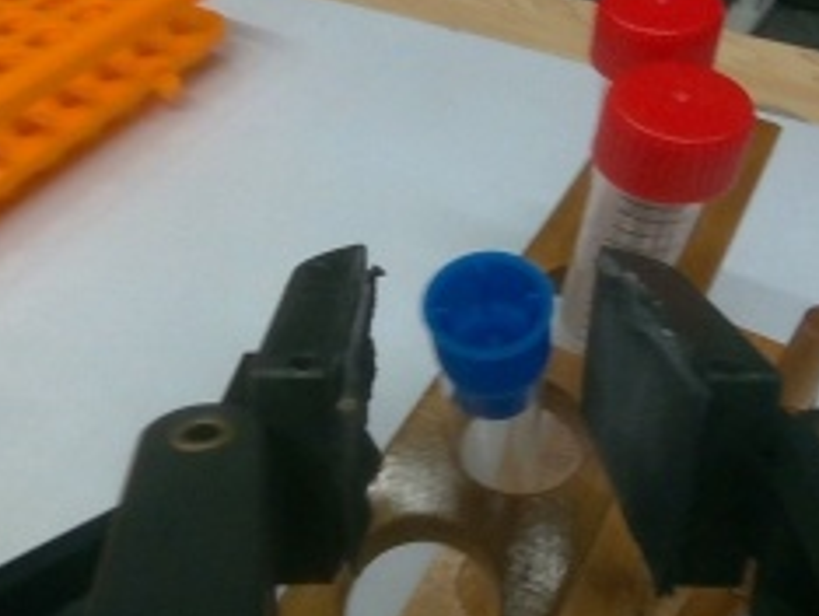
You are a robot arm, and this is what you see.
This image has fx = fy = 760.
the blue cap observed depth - 8 cm
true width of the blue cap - 1 cm
